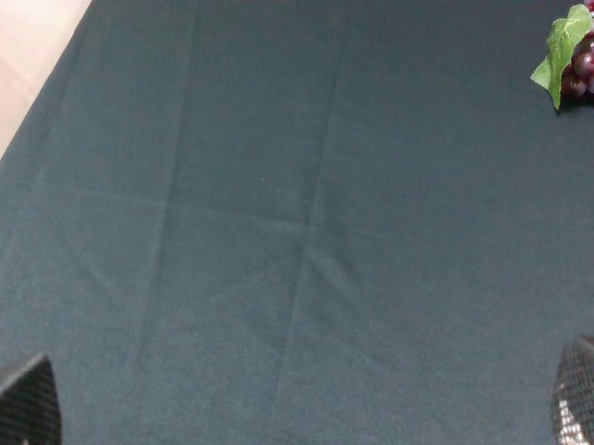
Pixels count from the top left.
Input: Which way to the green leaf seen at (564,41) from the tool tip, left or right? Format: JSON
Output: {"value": "right"}
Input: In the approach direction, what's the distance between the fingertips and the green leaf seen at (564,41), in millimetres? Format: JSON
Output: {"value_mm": 381}
